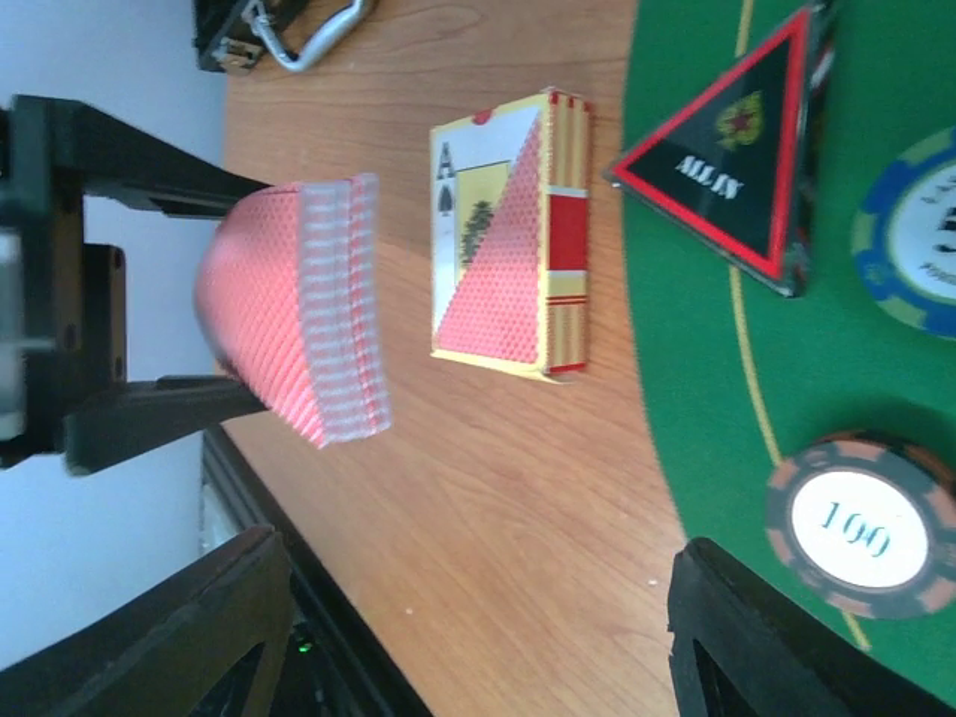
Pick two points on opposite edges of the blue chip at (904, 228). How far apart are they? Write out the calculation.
Actual size ≈ 3.3 cm
Opposite edges: (904, 153), (904, 321)
Size in pixels = 321 − 153 = 168 px
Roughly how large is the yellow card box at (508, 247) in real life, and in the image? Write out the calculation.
Actual size ≈ 9.0 cm
Opposite edges: (506, 372), (512, 103)
Size in pixels = √((512 − 506)² + (372 − 103)²) = 269 px
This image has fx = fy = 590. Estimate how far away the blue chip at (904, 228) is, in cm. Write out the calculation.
Distance from the camera = focal length × actual size ÷ size in pixels = 590 × 3.3 ÷ 168 = 11.6 cm
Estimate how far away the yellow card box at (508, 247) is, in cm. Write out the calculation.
Distance from the camera = focal length × actual size ÷ size in pixels = 590 × 9.0 ÷ 269 = 19.7 cm
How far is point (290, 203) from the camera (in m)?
0.135
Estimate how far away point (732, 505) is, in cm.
16.5
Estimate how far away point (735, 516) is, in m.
0.165
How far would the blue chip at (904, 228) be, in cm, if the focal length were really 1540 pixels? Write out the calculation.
Distance from the camera = focal length × actual size ÷ size in pixels = 1540 × 3.3 ÷ 168 = 30.2 cm
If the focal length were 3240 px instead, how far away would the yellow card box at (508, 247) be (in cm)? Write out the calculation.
Distance from the camera = focal length × actual size ÷ size in pixels = 3240 × 9.0 ÷ 269 = 108.4 cm
